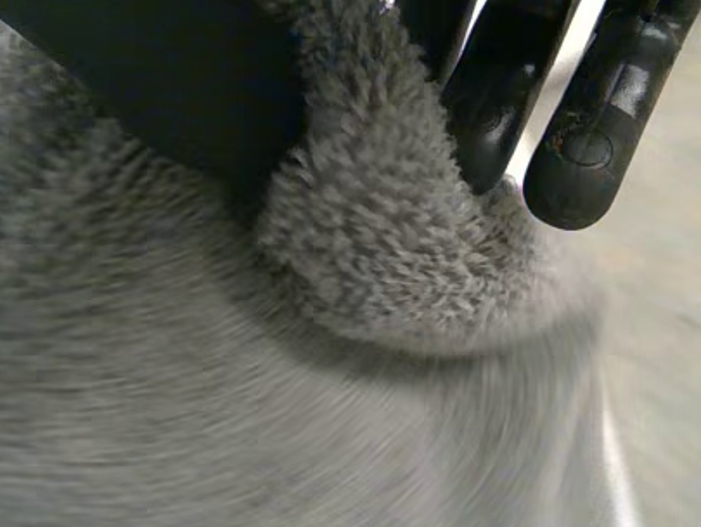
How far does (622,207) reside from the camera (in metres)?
0.705

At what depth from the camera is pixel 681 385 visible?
0.598 m

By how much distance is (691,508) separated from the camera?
1.823 ft

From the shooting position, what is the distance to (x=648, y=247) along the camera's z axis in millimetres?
670

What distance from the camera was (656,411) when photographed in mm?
602

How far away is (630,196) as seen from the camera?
2.309 ft

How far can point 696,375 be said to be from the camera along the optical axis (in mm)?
594

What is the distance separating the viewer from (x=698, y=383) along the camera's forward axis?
1.934 ft

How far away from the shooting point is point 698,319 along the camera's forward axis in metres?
0.611
